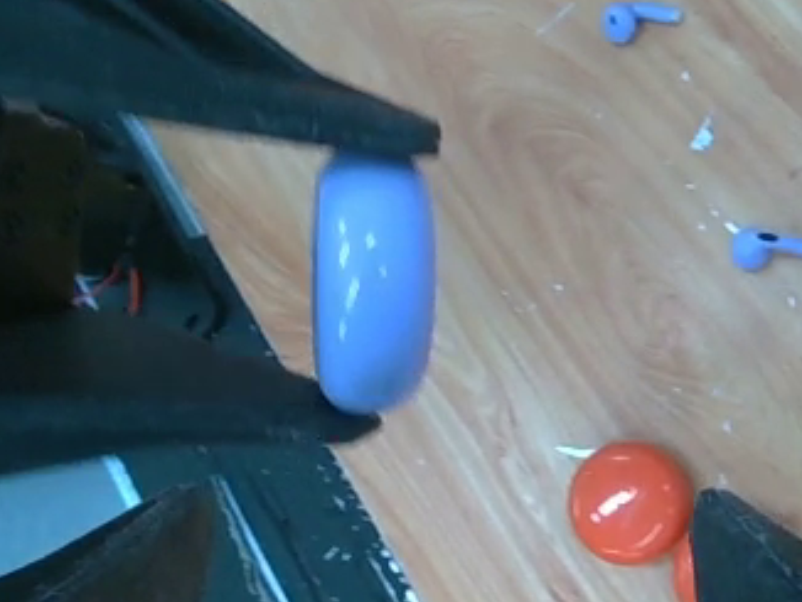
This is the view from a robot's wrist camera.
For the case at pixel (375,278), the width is twenty millimetres.
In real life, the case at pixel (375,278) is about forty-three millimetres long.
